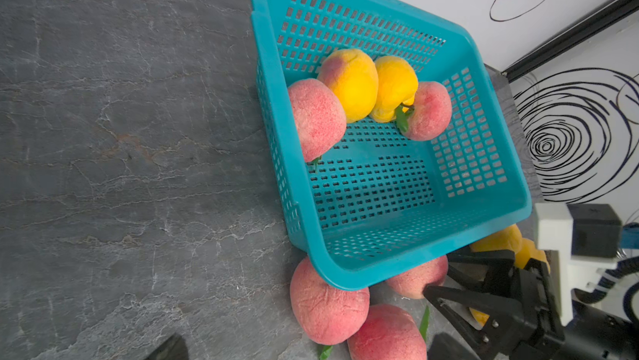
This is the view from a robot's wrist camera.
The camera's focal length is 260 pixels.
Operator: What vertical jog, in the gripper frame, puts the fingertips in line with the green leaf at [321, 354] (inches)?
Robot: 6.2 in down
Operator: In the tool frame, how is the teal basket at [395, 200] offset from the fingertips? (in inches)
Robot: 4.9 in right, 3.1 in down and 10.4 in forward
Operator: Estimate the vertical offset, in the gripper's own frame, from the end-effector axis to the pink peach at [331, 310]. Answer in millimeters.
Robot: 84 mm down
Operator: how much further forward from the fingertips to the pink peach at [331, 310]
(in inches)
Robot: approx. 3.5 in
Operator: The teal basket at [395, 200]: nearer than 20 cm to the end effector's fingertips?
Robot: no
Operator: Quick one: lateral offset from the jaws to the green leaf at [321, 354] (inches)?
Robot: 0.6 in right
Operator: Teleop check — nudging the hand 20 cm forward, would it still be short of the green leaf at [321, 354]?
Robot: no
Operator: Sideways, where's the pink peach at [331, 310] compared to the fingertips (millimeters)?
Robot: 20 mm right
